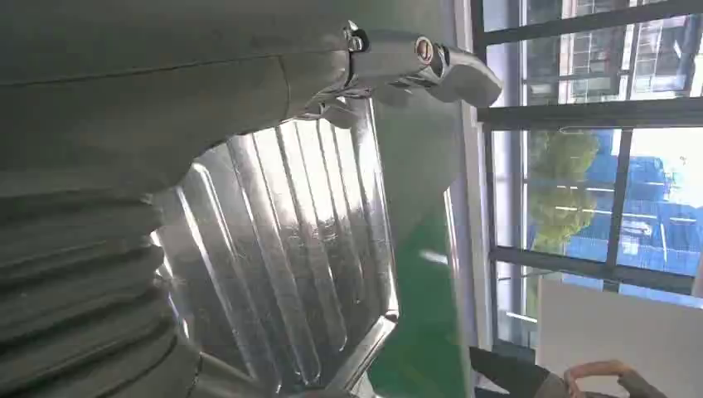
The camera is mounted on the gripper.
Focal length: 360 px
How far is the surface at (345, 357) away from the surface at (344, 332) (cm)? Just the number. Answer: 2.3
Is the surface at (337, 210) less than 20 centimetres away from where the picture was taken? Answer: No.
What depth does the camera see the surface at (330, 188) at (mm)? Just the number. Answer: 319
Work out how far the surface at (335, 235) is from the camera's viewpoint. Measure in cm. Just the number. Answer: 32.8
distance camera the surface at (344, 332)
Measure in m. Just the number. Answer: 0.342
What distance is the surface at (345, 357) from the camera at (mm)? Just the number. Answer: 338
